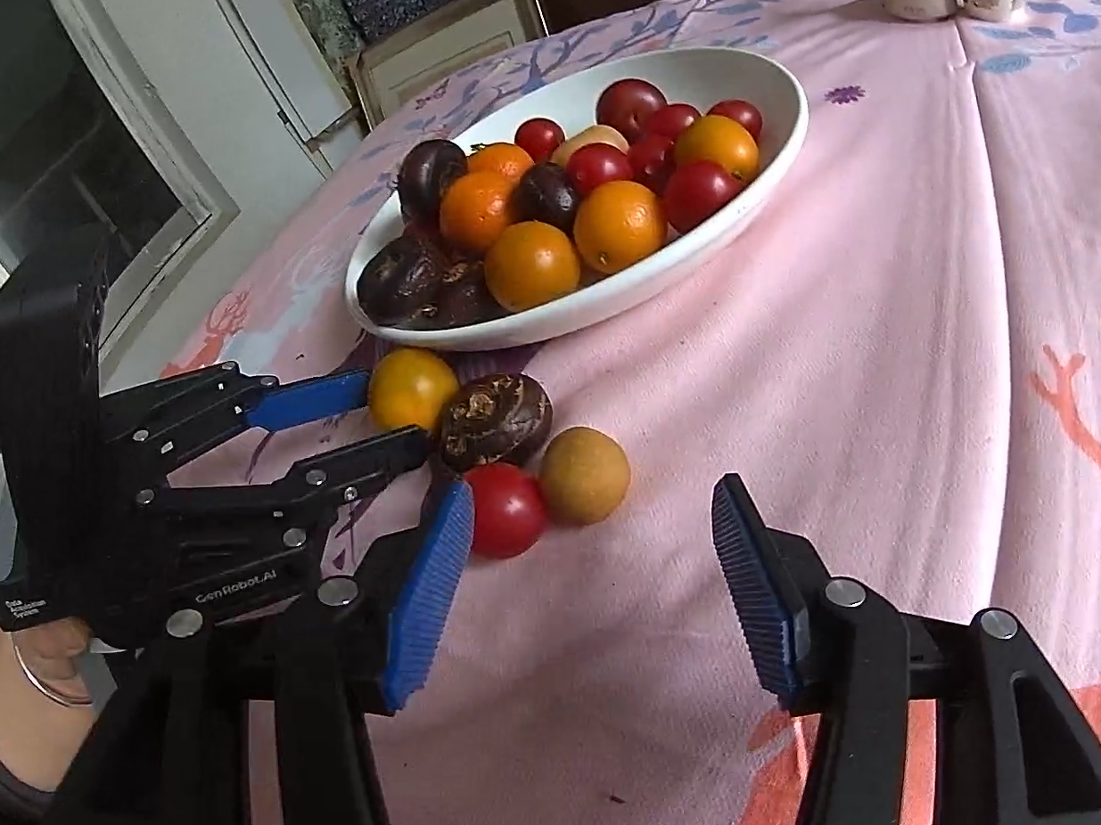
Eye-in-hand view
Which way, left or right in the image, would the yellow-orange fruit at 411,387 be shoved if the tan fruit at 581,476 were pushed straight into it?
left
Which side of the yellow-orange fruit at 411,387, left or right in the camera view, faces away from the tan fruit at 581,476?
left
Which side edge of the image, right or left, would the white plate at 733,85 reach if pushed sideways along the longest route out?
left
